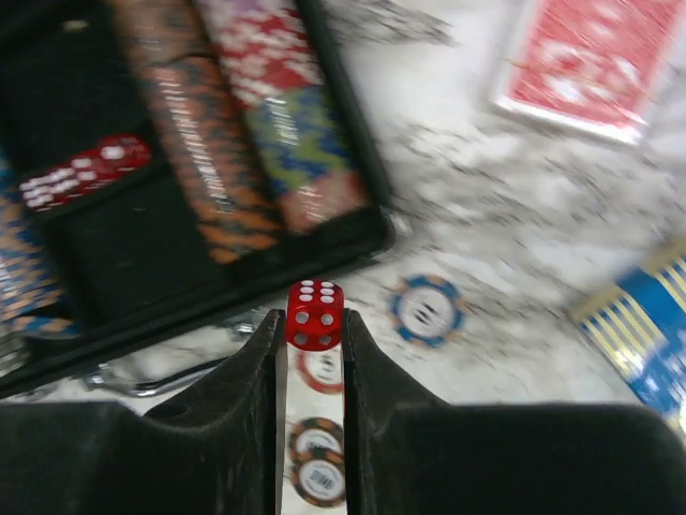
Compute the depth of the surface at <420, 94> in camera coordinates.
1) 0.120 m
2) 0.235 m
2
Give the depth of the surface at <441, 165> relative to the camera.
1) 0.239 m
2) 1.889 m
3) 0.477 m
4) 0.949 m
1
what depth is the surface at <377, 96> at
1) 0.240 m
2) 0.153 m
1
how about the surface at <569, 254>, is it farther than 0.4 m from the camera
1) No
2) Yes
1
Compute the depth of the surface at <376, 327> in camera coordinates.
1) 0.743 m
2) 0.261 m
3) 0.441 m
2
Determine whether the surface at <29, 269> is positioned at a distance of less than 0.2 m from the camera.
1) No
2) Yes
1
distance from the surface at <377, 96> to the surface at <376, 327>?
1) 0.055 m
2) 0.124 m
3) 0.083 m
2
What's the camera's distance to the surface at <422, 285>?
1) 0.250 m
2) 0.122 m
1
